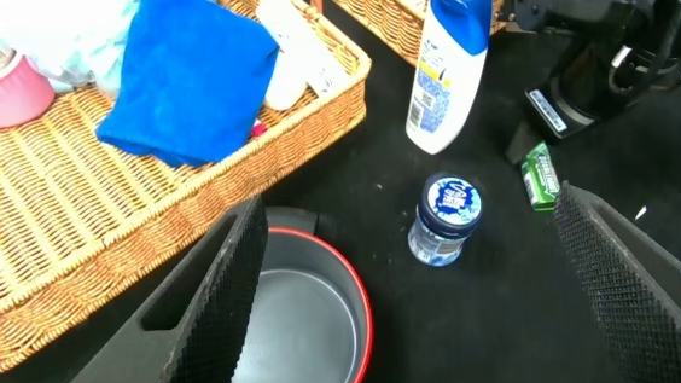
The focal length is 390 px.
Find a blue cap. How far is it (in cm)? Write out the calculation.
Location: (452, 204)
Edges: (422, 197), (479, 216)
Span in pixels = √((479 - 422)² + (216 - 197)²) = 60 px
True span ≈ 4.4 cm
Depth = focal length · true span / span in pixels = 390 · 4.4 / 60 = 28.6 cm
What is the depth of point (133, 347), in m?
0.07
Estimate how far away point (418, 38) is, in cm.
42.4
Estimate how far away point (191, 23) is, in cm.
35.8
